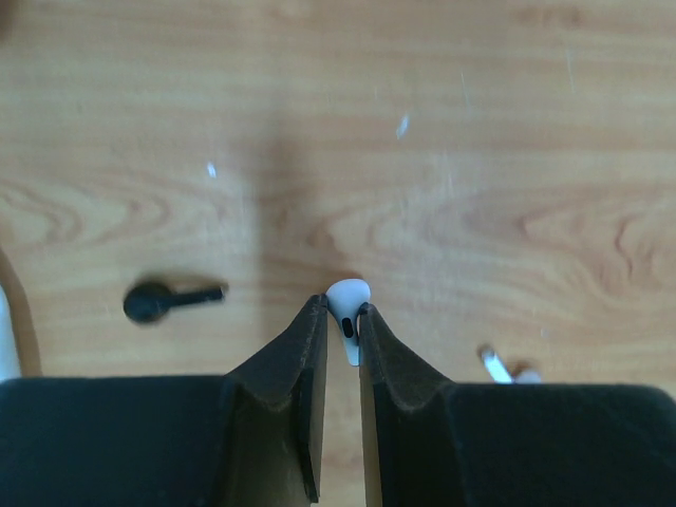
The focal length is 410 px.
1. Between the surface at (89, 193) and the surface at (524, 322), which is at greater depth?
surface at (524, 322)
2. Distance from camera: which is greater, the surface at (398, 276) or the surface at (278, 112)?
surface at (398, 276)
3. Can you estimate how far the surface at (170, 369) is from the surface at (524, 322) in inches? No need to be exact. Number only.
6
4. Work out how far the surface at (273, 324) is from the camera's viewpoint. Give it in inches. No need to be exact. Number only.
6
